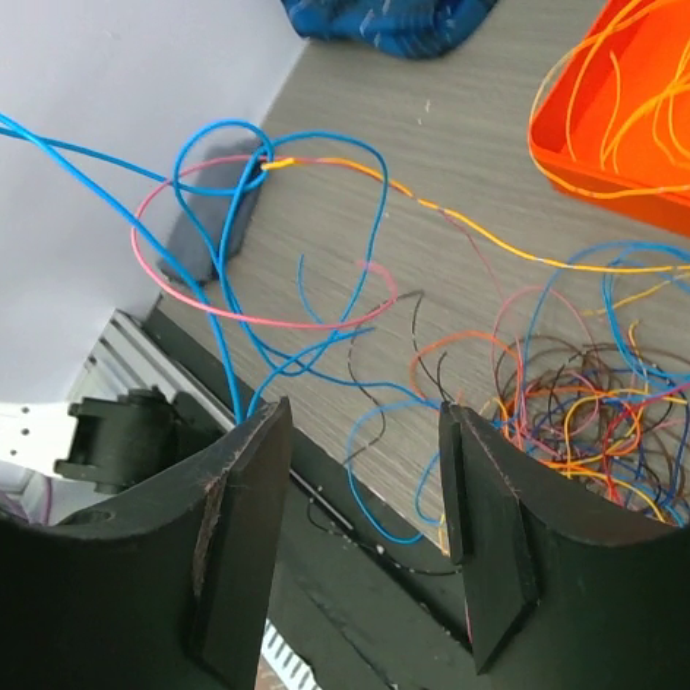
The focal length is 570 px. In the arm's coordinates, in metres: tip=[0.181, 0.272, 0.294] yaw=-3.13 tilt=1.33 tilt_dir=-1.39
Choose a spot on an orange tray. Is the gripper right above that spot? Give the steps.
Orange tray: at (648, 47)
Going straight down, the gripper lands at: (617, 521)
Offset right in the picture ≈ 0.082 m
Offset up in the picture ≈ 0.348 m
Picture right, in the arm's axes = (cos(yaw), sin(yaw)) = (cos(-3.13), sin(-3.13)) = (-1.000, -0.012)
Picture up, in the arm's axes = (-sin(yaw), cos(yaw)) = (0.012, -1.000)
Move = offset right × picture right + offset up × picture up = 0.082 × (-1.000, -0.012) + 0.348 × (0.012, -1.000) = (-0.078, -0.349) m
Goal = tip + move = (0.181, 0.272) + (-0.078, -0.349) = (0.103, -0.077) m
Distance to move = √((-0.078)² + (-0.349)²) = 0.358 m
Lined up (within 0.02 m)? 0.358 ≥ 0.02, so no
